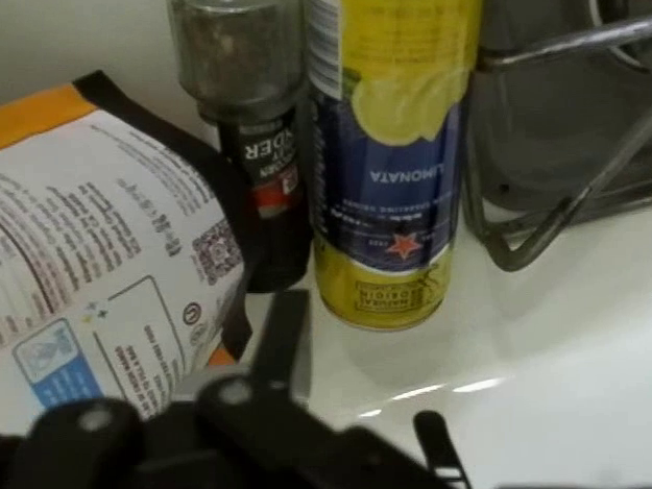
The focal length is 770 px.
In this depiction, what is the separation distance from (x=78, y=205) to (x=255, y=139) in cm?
6.7

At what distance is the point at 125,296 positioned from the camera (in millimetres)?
236

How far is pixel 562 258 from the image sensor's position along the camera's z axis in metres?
0.367

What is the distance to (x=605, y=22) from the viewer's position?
296 millimetres

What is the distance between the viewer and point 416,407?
16.04 inches

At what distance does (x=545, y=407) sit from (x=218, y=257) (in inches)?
8.88

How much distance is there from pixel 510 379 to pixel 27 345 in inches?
10.42

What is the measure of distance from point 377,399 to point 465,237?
108 millimetres

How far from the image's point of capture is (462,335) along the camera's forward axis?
0.389 metres

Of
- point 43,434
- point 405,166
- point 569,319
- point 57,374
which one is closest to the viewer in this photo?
point 43,434

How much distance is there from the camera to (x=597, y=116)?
1.045 feet

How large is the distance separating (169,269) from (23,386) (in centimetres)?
5.5

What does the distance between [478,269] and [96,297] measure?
19.8 cm

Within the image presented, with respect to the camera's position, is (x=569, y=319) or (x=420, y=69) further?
(x=569, y=319)

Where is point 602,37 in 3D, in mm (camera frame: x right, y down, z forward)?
(96, -72, 262)

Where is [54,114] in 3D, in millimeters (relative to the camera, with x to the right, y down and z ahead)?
(-86, -41, 251)

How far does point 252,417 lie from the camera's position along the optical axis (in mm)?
110

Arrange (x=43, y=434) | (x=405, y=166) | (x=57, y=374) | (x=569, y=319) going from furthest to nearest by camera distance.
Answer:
1. (x=569, y=319)
2. (x=405, y=166)
3. (x=57, y=374)
4. (x=43, y=434)

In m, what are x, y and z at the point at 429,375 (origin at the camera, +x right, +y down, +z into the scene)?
(0.055, 0.070, 0.402)

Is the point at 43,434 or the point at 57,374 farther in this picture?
the point at 57,374

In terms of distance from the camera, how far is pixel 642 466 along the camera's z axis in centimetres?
40.2

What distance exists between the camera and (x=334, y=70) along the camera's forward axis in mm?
245
